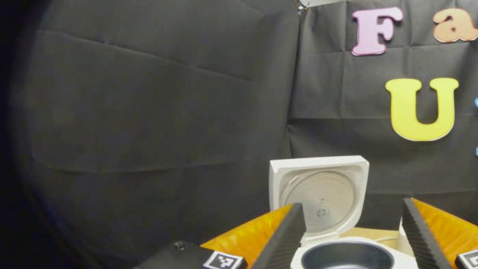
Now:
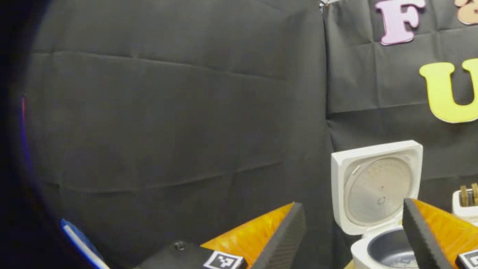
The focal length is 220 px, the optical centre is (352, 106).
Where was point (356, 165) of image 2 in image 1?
[294, 175]
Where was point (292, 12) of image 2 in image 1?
[269, 13]
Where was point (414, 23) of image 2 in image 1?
[388, 36]
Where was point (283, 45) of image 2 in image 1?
[254, 46]
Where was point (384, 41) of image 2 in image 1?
[355, 51]
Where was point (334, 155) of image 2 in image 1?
[272, 163]
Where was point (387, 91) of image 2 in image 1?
[350, 102]
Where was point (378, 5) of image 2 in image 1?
[355, 14]
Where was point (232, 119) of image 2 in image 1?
[191, 114]
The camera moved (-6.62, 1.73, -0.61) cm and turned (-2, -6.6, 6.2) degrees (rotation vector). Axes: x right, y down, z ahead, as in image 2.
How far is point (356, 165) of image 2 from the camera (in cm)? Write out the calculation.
In image 1: (294, 175)
Lens distortion: too large to triangulate
Estimated depth ≈ 47.8 cm
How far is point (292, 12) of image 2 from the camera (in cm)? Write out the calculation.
In image 1: (269, 13)
Lens distortion: too large to triangulate
Estimated depth ≈ 115.1 cm
